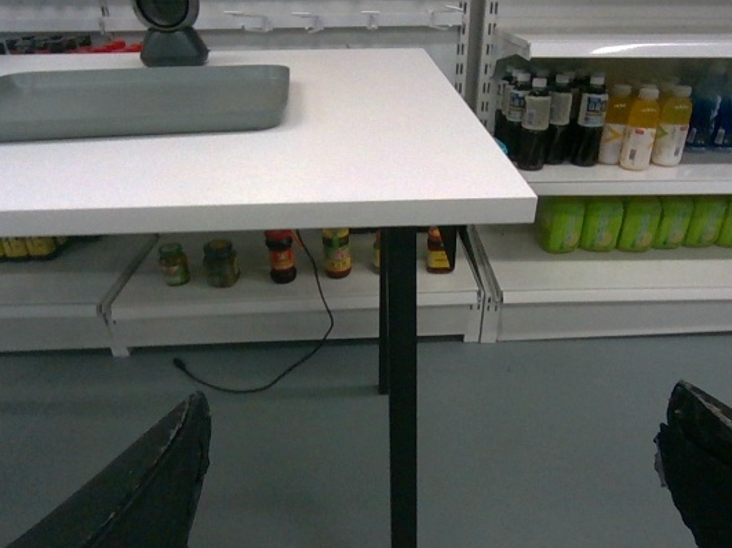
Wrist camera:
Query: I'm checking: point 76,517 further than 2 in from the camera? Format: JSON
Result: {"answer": true}
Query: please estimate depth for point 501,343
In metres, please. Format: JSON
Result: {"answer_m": 1.537}
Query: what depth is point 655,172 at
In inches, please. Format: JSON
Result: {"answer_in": 54.7}
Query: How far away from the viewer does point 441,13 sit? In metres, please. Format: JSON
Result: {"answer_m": 1.496}
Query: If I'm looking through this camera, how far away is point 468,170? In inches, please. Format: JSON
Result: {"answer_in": 19.1}
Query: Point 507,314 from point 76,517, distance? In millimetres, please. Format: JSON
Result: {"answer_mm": 1466}
